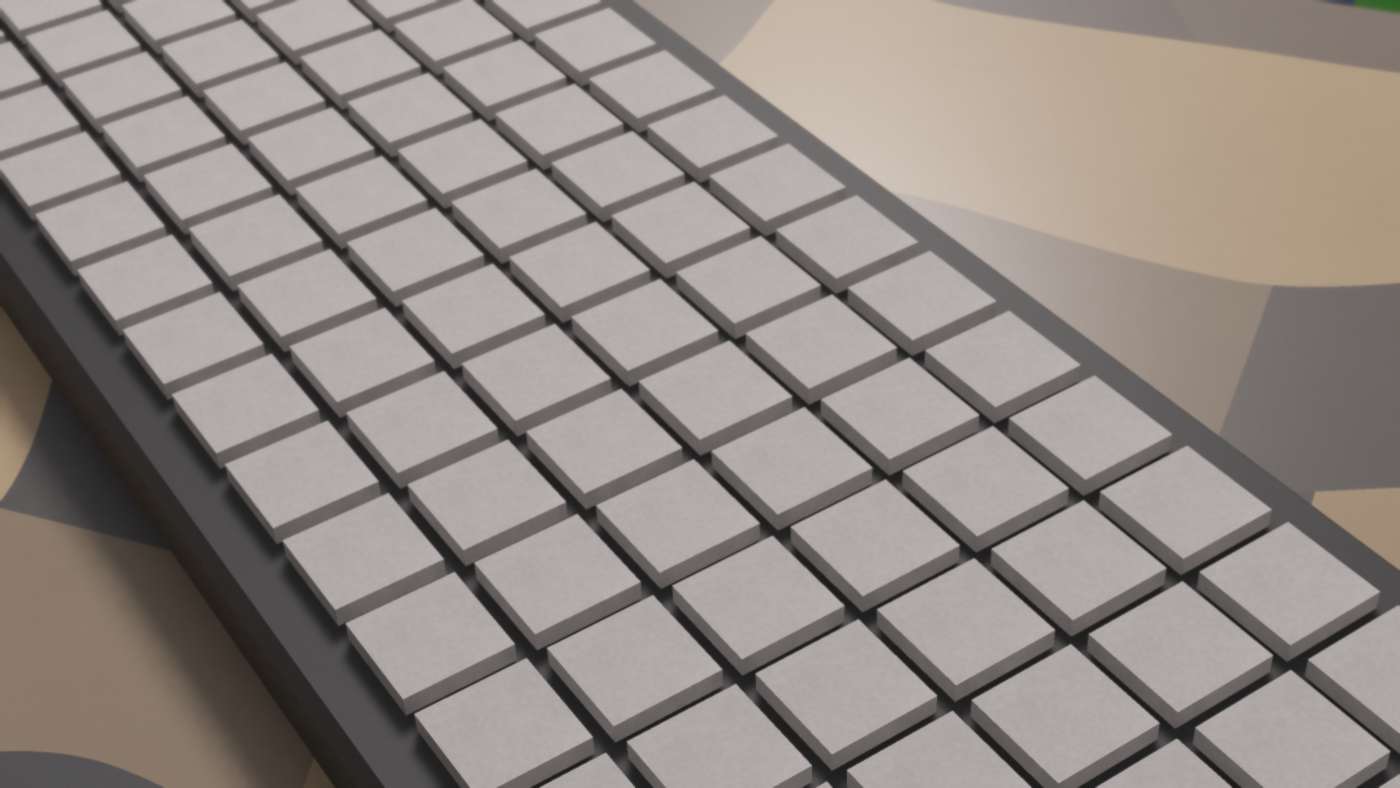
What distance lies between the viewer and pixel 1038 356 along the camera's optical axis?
310 mm

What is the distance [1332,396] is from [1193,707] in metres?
0.09

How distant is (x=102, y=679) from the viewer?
0.29 m

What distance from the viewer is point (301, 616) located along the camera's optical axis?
0.916ft

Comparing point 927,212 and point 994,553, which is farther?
point 927,212

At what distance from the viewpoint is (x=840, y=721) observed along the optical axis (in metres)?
0.26

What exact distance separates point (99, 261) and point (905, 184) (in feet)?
0.45

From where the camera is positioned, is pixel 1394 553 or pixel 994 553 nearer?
pixel 994 553

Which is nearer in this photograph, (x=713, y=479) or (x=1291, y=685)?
(x=1291, y=685)

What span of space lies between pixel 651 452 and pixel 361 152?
0.306 feet

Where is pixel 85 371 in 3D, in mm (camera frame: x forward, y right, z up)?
(321, -93, 3)

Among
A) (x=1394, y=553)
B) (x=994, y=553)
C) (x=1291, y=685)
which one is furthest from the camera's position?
(x=1394, y=553)

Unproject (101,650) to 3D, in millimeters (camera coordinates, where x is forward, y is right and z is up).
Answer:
(295, -83, -36)

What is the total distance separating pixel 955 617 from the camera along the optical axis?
0.27 metres

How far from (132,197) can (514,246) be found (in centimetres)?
6.6

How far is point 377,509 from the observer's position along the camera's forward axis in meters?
0.29

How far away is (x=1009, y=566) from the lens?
0.28m

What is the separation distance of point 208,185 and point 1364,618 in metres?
0.20

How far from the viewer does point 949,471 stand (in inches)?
11.49

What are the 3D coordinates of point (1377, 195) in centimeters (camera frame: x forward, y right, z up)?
(36.8, 11.7, 3.4)

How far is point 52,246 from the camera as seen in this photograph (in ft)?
1.14

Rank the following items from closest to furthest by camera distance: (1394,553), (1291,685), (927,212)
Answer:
(1291,685) → (1394,553) → (927,212)

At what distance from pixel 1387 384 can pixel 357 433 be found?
0.16 metres
